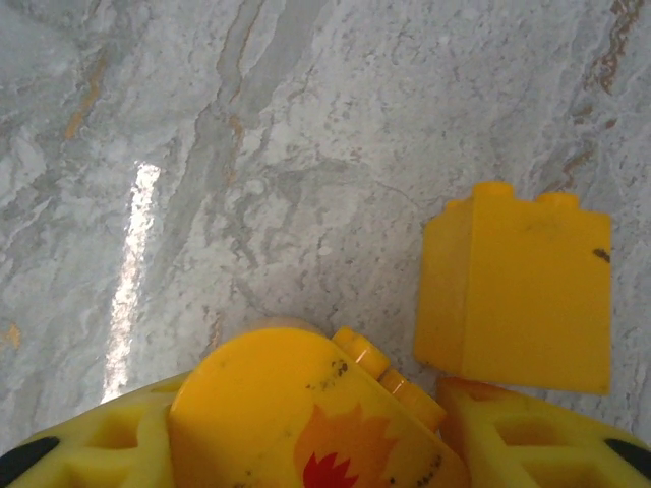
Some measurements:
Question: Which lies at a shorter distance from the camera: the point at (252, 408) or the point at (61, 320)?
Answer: the point at (252, 408)

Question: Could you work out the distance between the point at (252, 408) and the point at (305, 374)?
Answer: 0.011 m

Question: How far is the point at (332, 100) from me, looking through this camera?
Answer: 0.117 m

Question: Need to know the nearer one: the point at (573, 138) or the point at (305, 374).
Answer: the point at (305, 374)

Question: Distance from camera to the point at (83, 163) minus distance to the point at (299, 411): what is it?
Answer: 0.037 m

